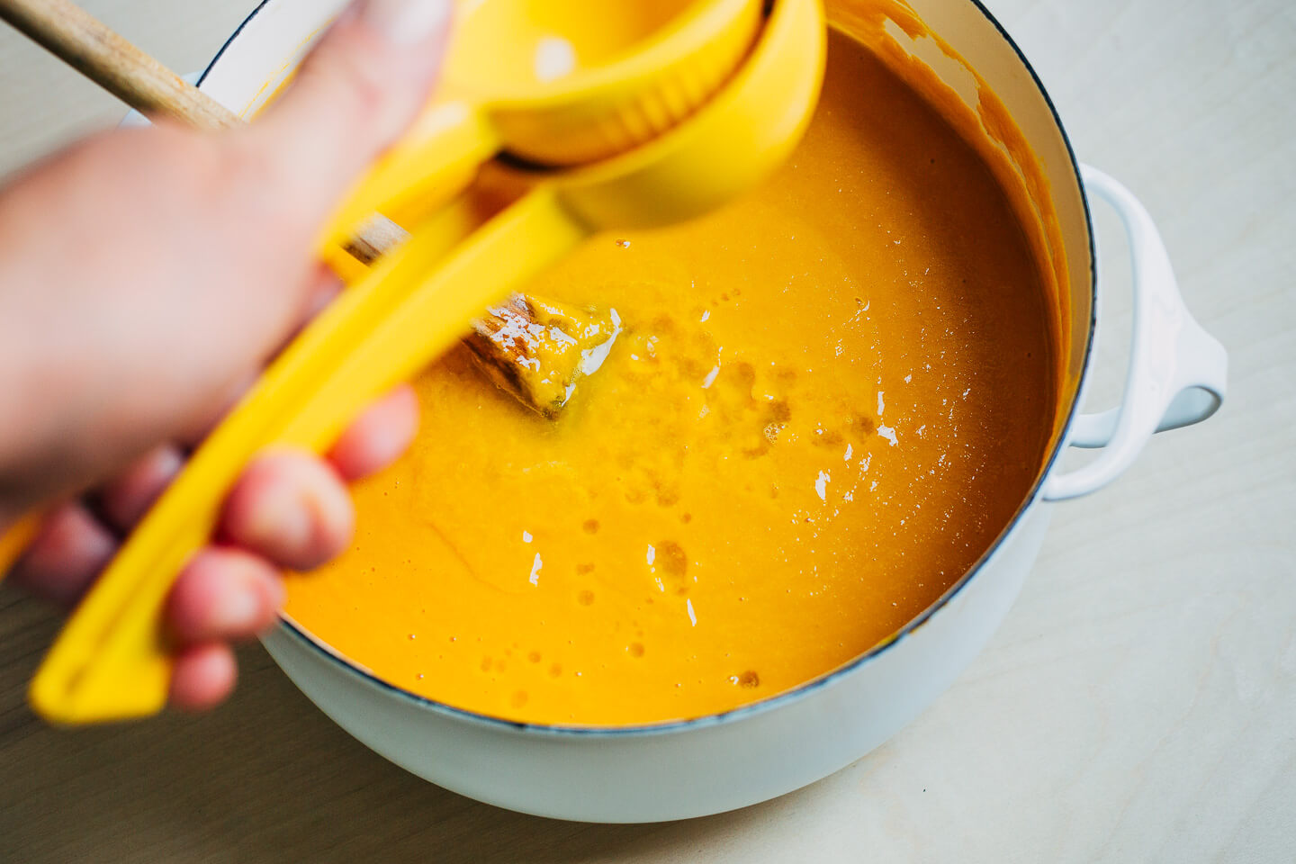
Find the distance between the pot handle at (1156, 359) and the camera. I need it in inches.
The pot handle at (1156, 359) is at a depth of 14.0 inches.
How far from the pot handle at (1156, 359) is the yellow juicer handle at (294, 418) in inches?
Measured point to point, the yellow juicer handle at (294, 418) and the pot handle at (1156, 359) are 8.8 inches apart.
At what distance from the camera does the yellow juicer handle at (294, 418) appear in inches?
Measured from the camera, the yellow juicer handle at (294, 418) is 10.7 inches away.
